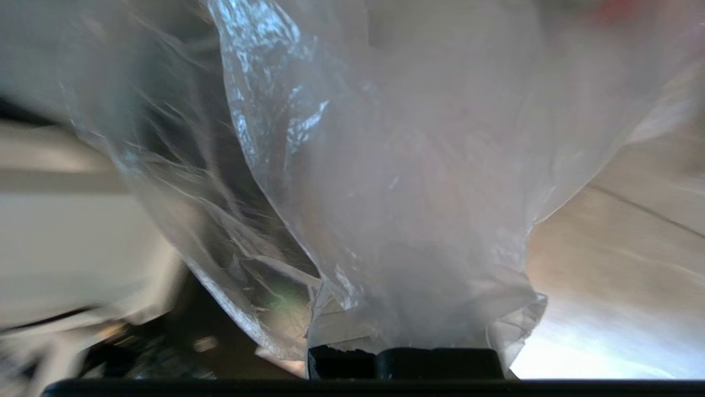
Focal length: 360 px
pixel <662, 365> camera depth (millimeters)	668
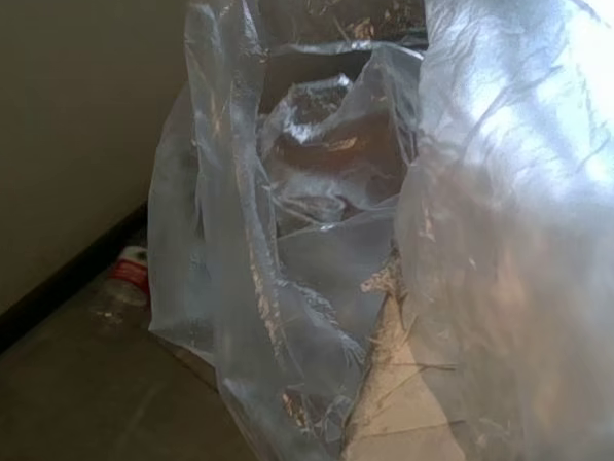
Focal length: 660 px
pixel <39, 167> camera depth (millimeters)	955
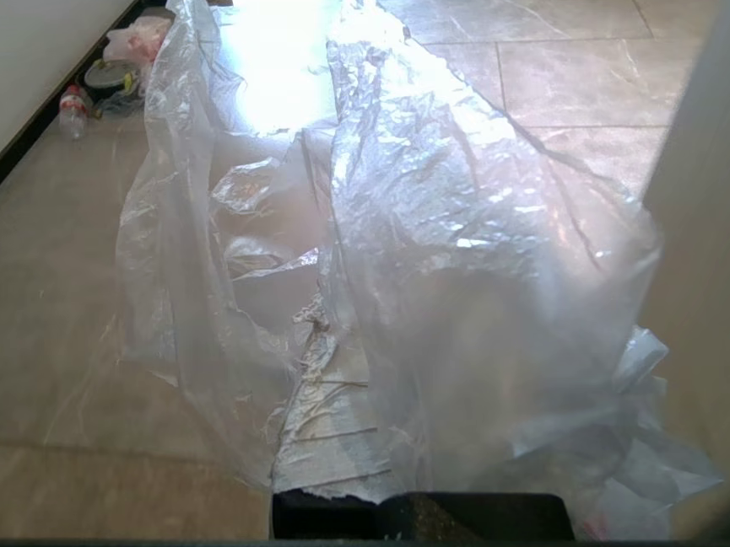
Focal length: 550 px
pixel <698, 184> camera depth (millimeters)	276
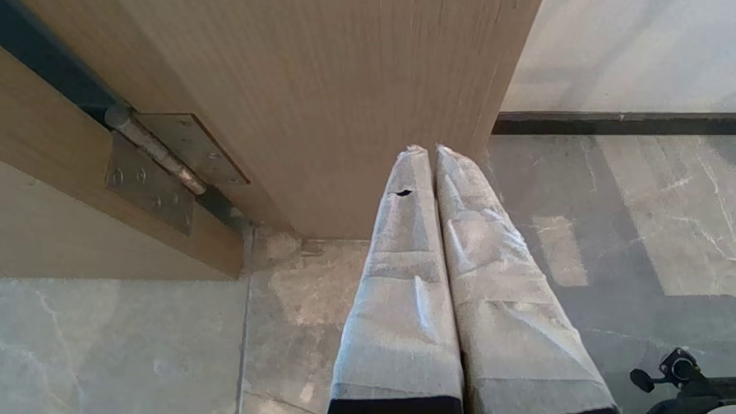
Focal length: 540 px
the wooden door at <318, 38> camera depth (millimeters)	265
